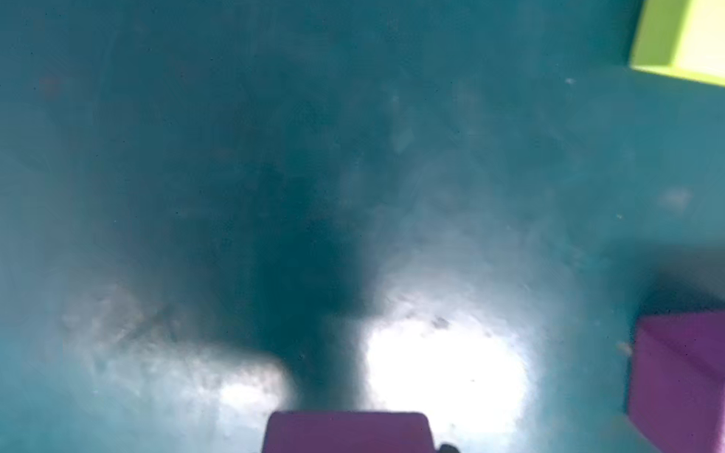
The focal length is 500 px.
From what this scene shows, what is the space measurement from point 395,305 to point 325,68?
0.056m

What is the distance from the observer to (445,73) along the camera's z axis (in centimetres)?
10.9

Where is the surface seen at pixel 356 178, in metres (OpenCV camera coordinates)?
(-0.002, -0.010, 0.113)

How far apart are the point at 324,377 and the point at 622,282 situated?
0.079 metres

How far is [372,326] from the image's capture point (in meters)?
0.125

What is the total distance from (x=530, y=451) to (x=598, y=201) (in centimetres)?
6.6

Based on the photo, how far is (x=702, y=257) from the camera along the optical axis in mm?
132

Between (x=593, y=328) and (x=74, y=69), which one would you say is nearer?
(x=74, y=69)

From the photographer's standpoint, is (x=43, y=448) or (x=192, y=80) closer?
(x=192, y=80)

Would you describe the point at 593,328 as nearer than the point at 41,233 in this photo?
No

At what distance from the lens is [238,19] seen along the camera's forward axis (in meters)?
0.100

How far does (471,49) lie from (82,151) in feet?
0.286

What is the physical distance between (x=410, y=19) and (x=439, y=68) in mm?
12

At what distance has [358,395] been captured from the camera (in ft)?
0.426

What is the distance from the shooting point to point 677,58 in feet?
0.329

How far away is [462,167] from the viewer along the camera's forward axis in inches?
4.57

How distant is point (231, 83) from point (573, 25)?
0.253 feet

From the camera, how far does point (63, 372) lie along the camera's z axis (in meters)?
0.117

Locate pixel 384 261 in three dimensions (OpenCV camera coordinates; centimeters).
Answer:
(0.5, 0.8, 12.0)

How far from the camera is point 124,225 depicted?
10.9 cm

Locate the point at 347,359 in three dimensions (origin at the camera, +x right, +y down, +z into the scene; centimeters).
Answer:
(-0.4, 3.0, 12.6)
